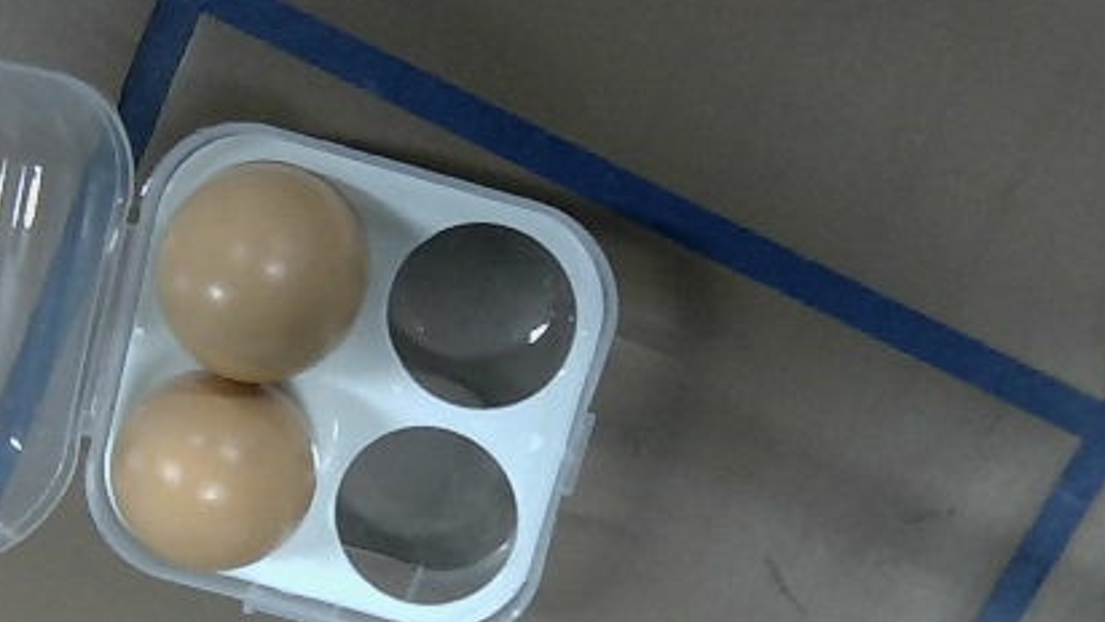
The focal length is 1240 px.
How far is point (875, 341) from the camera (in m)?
0.29
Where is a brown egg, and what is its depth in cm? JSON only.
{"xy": [258, 266], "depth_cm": 23.5}
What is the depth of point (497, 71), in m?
0.28
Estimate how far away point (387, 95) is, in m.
0.28
